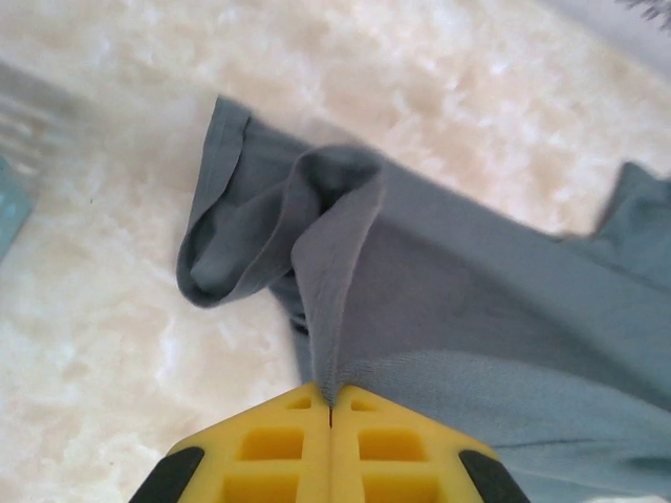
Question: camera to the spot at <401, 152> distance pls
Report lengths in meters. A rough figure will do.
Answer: 0.34 meters

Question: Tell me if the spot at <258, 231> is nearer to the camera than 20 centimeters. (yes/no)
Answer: no

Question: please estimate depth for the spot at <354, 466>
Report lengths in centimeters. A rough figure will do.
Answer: 6 centimeters

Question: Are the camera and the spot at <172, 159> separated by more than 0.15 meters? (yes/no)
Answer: yes

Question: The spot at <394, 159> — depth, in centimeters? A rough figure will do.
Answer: 33 centimeters

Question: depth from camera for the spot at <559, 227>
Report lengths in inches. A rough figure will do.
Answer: 14 inches

